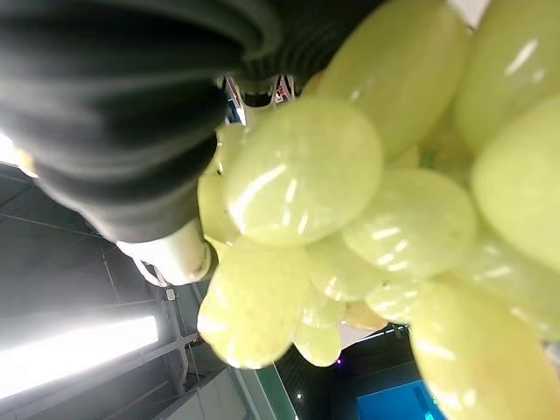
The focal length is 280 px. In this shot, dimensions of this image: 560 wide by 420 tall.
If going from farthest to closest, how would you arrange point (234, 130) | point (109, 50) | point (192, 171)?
point (234, 130) > point (192, 171) > point (109, 50)

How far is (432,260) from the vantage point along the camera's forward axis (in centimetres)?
5.3

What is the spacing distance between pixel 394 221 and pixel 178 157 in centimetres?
4.7

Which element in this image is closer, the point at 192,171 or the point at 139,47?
the point at 139,47

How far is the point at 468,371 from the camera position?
0.179 feet

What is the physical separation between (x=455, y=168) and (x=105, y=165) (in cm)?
6.9

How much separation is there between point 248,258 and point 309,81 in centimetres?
4.6

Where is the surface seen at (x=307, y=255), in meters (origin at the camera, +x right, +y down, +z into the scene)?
(0.010, 0.008, 0.068)

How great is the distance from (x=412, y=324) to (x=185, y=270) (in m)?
0.066

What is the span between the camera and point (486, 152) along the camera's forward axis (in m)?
0.048

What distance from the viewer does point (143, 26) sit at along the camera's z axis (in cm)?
4.2

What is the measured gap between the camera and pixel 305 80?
0.070m

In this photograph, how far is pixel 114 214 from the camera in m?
0.064

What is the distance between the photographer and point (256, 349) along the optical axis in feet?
0.221

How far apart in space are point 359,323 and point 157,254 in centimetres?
7.8

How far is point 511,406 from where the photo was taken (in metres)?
0.052

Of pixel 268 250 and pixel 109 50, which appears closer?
pixel 109 50

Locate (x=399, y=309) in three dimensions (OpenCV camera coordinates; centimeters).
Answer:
(3.1, 2.0, 6.7)

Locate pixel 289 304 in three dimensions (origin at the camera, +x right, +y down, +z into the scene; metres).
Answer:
(0.005, 0.020, 0.067)

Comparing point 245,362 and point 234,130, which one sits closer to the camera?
point 245,362

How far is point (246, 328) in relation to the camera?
0.219 ft

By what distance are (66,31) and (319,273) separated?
0.064 m

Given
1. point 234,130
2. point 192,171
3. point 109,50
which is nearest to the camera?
point 109,50
